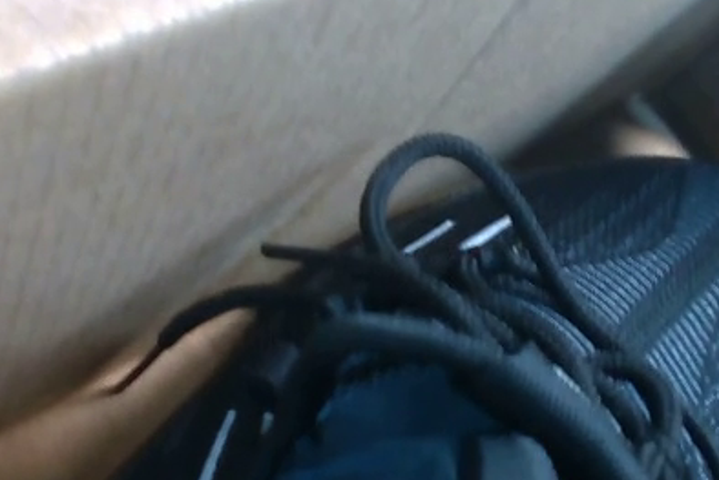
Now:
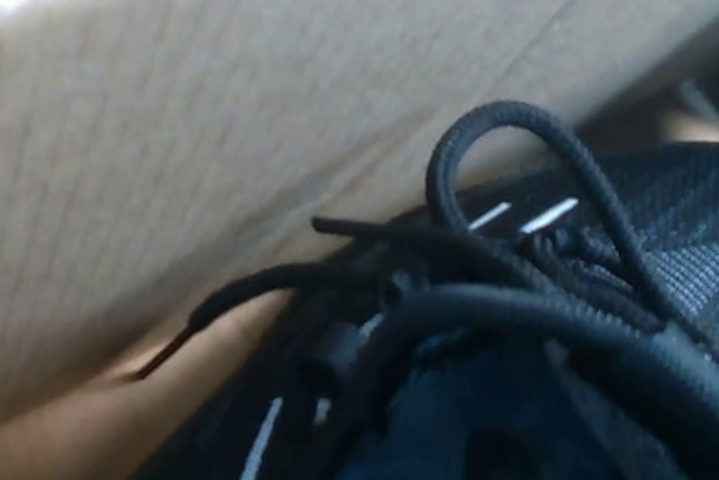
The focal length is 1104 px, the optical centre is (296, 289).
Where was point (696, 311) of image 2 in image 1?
[618, 319]
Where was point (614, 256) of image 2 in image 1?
[536, 272]
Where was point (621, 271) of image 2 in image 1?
[543, 285]
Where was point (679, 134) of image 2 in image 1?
[626, 146]
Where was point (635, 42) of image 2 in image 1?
[567, 68]
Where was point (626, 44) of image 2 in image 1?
[558, 71]
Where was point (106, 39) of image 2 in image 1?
[48, 114]
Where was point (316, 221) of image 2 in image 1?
[265, 248]
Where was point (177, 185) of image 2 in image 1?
[130, 224]
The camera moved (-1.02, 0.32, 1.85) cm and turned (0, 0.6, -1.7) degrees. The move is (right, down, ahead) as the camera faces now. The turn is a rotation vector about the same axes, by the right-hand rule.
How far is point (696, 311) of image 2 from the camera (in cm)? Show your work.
Same point in image 1: (618, 319)
Lens distortion: small
Corrected for the turn = (618, 319) rotated by (0, -0.6, 1.7) degrees = (604, 328)
Shift in x = 604 - 696 = -92 px
Pixels from centre = 604 - 296 = 308 px
Depth = (focal length · move right - pixels from centre · move ahead) / shift = (1104 · (-1.02) - 308 · 1.85) / (-92) = (-1126.08 - 569.8) / (-92) = -1695.88 / (-92) = 18.4 cm
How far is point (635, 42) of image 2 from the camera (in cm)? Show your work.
Same point in image 1: (567, 68)
Lens distortion: small
Corrected for the turn = (567, 68) rotated by (0, -0.6, 1.7) degrees = (561, 77)
Shift in x = 561 - 635 = -74 px
Pixels from centre = 561 - 296 = 265 px
Depth = (focal length · move right - pixels from centre · move ahead) / shift = (1104 · (-1.02) - 265 · 1.85) / (-74) = (-1126.08 - 490.25) / (-74) = -1616.33 / (-74) = 21.8 cm
